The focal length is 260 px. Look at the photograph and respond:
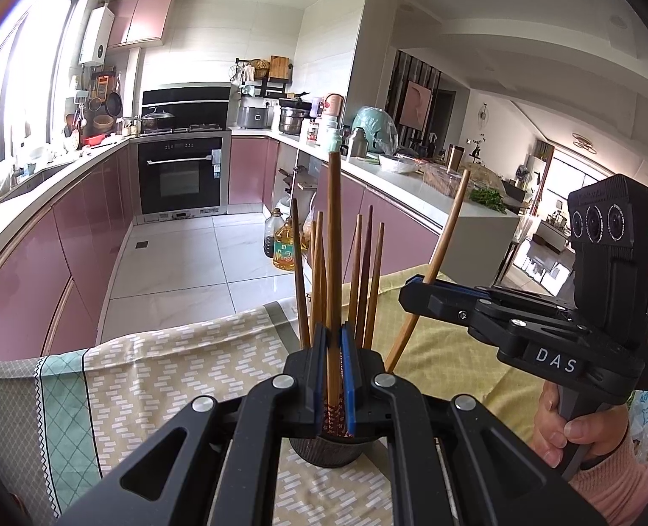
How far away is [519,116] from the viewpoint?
3821 millimetres

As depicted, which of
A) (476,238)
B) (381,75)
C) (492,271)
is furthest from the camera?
(381,75)

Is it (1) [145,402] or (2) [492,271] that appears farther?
(2) [492,271]

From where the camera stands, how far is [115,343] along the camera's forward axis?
24.4 cm

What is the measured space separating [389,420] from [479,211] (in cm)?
95.1

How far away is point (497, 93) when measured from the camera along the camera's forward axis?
286.0 centimetres

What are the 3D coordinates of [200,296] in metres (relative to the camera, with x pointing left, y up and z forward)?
(0.709, -0.194, 1.377)

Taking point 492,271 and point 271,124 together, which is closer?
point 492,271

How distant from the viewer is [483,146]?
3901 millimetres

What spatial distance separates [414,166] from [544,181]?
631.5cm

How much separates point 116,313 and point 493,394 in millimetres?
1640

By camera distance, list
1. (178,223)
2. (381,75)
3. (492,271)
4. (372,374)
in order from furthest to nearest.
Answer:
(178,223) → (381,75) → (492,271) → (372,374)

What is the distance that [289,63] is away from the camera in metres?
2.126

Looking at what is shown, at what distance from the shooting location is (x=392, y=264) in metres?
0.923

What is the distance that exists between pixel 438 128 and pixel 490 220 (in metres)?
3.635

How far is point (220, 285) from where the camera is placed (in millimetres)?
1493

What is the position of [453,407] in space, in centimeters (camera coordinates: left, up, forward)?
(-3.9, -4.4, 6.2)

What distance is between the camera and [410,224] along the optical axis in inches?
32.20

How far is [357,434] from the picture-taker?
6.7 cm

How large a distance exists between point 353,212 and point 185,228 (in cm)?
156.1

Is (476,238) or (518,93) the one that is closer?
(476,238)

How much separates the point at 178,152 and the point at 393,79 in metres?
2.800

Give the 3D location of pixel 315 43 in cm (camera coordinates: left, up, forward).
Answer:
(9.6, 196.8, 173.0)
